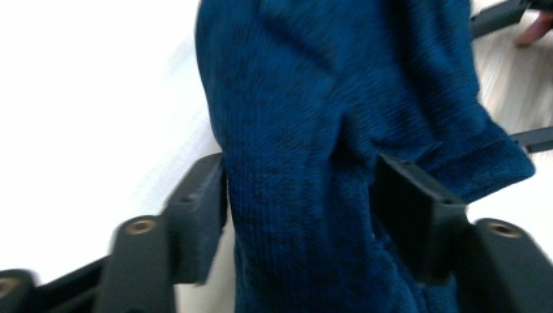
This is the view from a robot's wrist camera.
Q1. Of point x=501, y=51 and point x=161, y=284, is the latter farther from the camera?
(a) No
(b) Yes
A1. a

Q2. Point x=505, y=121 nearer to the lens than point x=471, y=244?
(a) Yes
(b) No
A2. b

Q3. How far does the camera sit from point x=129, y=166?
(a) 34.4 cm
(b) 7.4 cm
(c) 74.2 cm
(d) 15.9 cm
A3. d

Q4. What's the depth to point x=192, y=72?
(a) 38.2 cm
(b) 8.4 cm
(c) 81.4 cm
(d) 17.9 cm
A4. d

Q5. Estimate how far point x=471, y=244 lies from point x=192, y=72 in the physical scene.
(a) 2.5 cm
(b) 4.8 cm
(c) 16.8 cm
(d) 8.9 cm
A5. c

Q6. Length of the straight line joining point x=129, y=166 and point x=145, y=104?
(a) 3.8 cm
(b) 1.8 cm
A6. a

Q7. how far apart point x=501, y=51 and point x=505, y=121
(a) 3.3 cm
(b) 23.9 cm
(c) 12.3 cm
(d) 6.3 cm
A7. d

Q8. How far from the camera would you say point x=145, y=104 is?
(a) 35.3 cm
(b) 16.9 cm
A8. b

